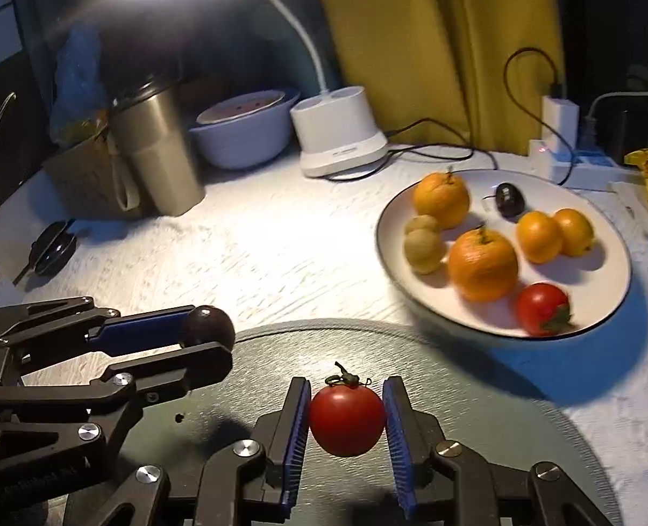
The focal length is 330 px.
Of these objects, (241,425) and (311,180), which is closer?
(241,425)

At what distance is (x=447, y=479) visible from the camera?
0.064m

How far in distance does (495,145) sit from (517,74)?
100 millimetres

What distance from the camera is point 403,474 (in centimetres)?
7.0

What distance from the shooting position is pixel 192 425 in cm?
16.3

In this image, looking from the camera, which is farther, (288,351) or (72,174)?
(72,174)

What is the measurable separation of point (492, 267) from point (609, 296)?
0.264 ft

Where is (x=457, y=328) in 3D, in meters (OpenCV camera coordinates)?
(0.064, 0.030, 0.148)

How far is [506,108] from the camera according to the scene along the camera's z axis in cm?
30.4

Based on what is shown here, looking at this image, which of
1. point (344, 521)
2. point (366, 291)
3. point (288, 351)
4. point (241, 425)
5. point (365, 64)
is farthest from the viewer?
point (365, 64)

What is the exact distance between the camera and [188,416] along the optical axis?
16.9 cm

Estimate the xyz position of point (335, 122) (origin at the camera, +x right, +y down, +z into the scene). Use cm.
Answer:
(1.2, -16.4, 36.2)

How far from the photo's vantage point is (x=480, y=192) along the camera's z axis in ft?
0.824

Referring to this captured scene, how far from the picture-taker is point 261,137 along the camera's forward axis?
0.378m

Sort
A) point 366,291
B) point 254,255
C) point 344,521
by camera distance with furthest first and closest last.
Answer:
point 254,255 > point 366,291 > point 344,521

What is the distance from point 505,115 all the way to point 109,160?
17.99 inches

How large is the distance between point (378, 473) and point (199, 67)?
553 mm

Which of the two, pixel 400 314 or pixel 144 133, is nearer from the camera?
pixel 400 314

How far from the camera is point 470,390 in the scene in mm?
146

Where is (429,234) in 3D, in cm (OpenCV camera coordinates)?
(6.6, -1.9, 20.1)

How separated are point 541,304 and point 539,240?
56mm

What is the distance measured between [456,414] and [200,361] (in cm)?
11.9

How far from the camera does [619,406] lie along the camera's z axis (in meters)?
0.109
